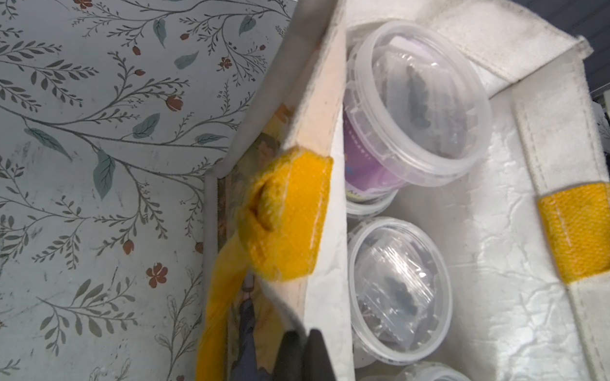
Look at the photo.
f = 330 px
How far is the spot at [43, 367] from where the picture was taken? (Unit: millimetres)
It's roughly 228 mm from the lens.
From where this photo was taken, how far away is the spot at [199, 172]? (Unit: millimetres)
It's roughly 307 mm from the lens.
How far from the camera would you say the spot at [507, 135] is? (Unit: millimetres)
192 mm or so.
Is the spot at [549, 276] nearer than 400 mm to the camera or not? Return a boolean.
true
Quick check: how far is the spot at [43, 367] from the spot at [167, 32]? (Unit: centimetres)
My estimate is 29.1 cm.
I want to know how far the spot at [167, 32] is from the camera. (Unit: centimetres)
It's about 33.2 cm away.
